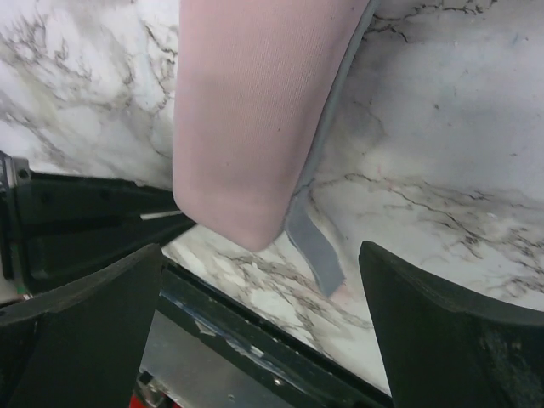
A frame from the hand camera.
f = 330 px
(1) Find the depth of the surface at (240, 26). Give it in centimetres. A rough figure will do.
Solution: About 12 cm
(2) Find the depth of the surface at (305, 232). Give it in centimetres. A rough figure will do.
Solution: About 22 cm
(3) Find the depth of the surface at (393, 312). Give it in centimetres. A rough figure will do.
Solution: About 11 cm
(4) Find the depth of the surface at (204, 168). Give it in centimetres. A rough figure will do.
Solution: About 17 cm
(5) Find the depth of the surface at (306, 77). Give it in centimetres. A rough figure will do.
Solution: About 12 cm
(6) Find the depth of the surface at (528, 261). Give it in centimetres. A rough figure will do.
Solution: About 16 cm
